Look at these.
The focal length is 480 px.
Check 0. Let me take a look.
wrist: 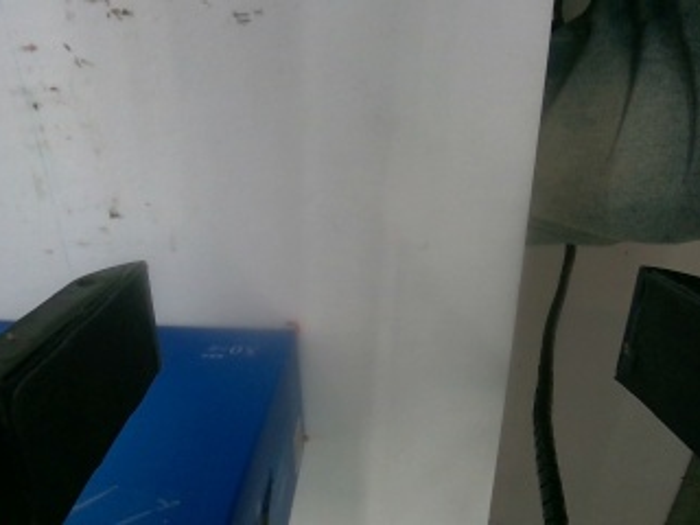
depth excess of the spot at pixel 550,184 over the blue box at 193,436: 16.6 cm
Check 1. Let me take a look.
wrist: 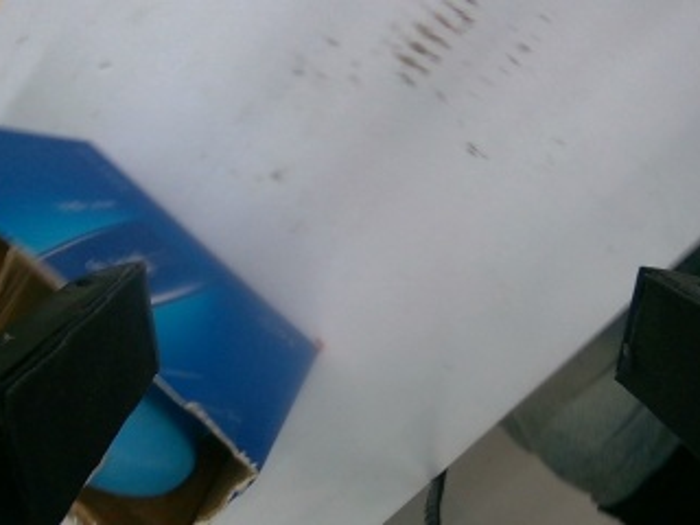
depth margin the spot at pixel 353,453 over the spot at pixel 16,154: 11.9 cm
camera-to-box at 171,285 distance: 28.6 cm
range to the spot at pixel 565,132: 33.2 cm
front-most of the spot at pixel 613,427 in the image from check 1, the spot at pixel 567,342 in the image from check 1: the spot at pixel 567,342 in the image from check 1
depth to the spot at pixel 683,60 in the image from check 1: 31.8 cm
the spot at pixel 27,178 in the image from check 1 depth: 26.2 cm
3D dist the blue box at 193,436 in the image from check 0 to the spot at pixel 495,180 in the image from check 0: 21.1 cm
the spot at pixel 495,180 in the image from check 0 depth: 27.4 cm
